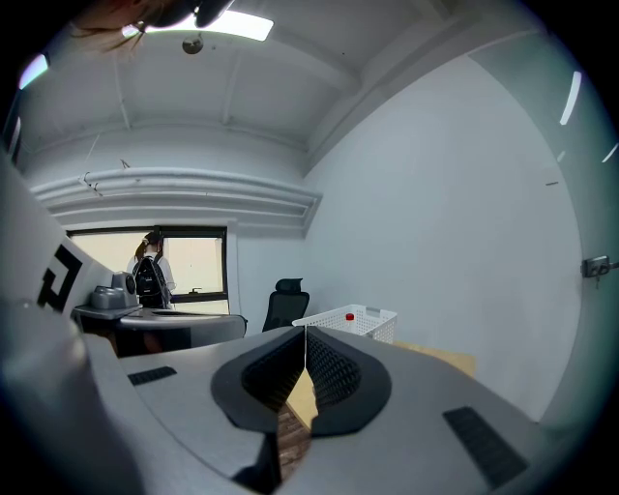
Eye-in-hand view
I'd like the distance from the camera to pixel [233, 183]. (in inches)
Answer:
Pixel [233, 183] is at a depth of 49.2 inches.
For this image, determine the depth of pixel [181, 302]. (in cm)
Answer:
The distance between the lens and pixel [181, 302] is 138.7 centimetres.
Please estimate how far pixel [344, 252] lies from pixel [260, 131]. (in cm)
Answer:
Straight-line distance, pixel [344, 252] to pixel [260, 131]: 213.9 centimetres.
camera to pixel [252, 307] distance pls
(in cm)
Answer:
Pixel [252, 307] is at a depth of 159.0 centimetres.
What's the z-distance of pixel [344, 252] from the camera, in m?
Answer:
From the viewpoint of this photo, pixel [344, 252] is 1.392 metres away.
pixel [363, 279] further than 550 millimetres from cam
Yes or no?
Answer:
Yes.
